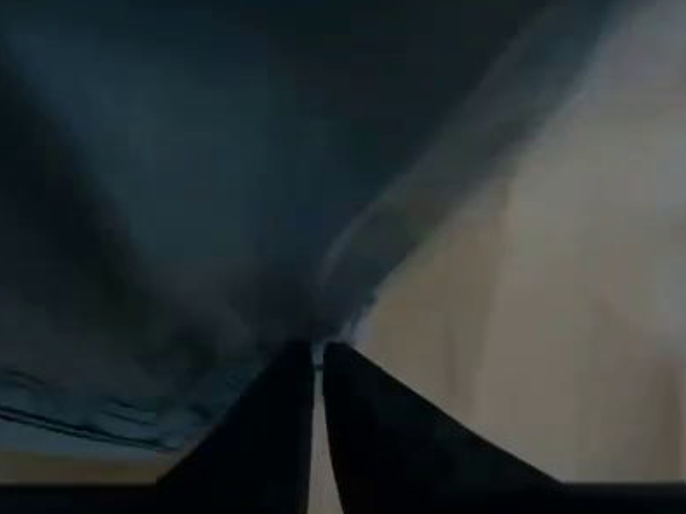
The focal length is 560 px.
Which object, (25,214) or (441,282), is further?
(441,282)

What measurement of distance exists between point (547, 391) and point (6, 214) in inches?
6.71

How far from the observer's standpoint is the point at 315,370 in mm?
94

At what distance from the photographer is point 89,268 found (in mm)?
134

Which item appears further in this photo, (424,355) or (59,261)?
(424,355)

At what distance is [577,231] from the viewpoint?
0.753 feet

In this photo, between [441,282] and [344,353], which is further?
[441,282]

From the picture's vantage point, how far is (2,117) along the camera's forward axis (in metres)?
0.137

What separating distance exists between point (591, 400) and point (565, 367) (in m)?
0.014

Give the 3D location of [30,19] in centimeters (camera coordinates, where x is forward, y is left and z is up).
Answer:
(14.9, 8.8, 6.7)

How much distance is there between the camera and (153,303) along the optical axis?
0.138m

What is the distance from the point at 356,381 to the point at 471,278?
116mm

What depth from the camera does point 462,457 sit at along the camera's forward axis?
0.211 ft

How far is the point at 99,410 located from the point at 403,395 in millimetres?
78

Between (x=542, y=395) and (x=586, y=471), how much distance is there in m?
0.026

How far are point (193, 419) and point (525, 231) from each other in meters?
0.140

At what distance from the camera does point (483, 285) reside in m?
0.195

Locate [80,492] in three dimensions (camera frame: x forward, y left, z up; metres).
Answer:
(0.033, 0.017, -0.015)

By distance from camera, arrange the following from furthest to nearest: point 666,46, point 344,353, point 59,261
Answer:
point 666,46 > point 59,261 > point 344,353

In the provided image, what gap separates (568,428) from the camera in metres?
0.189

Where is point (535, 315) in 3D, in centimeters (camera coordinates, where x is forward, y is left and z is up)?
(20.2, -6.5, -2.0)

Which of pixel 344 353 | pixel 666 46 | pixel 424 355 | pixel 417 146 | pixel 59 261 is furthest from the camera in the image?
pixel 666 46

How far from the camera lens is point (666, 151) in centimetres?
28.2
